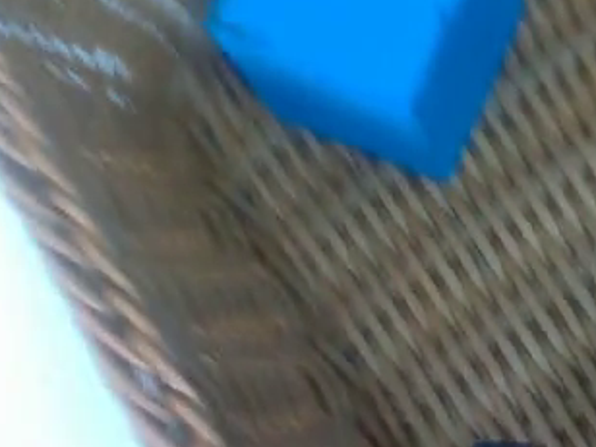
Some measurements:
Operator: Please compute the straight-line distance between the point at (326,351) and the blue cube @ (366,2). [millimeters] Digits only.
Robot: 86
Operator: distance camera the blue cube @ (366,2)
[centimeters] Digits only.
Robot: 24.9
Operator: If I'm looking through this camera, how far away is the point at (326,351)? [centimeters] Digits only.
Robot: 28.6
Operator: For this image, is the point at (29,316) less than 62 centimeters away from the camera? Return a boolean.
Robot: true
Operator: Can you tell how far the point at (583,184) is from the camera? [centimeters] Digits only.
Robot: 27.8
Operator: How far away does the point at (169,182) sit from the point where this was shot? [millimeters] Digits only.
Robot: 295
